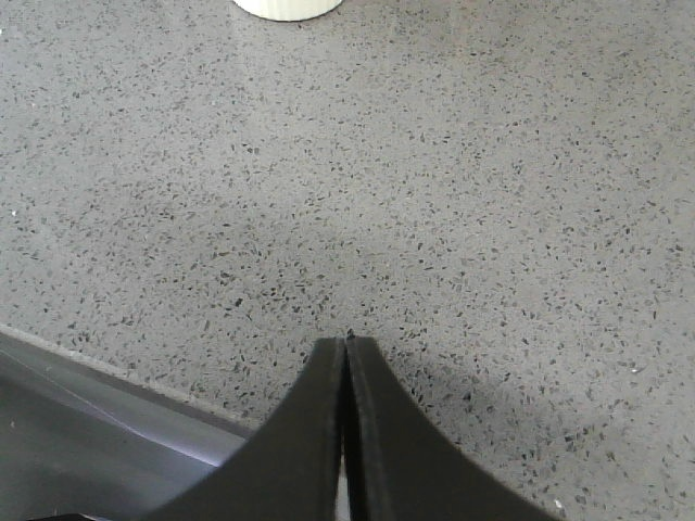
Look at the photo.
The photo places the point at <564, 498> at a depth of 188 mm.
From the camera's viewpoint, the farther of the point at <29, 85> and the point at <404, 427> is the point at <29, 85>.
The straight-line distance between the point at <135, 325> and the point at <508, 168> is 183 mm.
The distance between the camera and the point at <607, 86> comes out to 287 mm.
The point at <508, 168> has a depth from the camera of 259 mm.
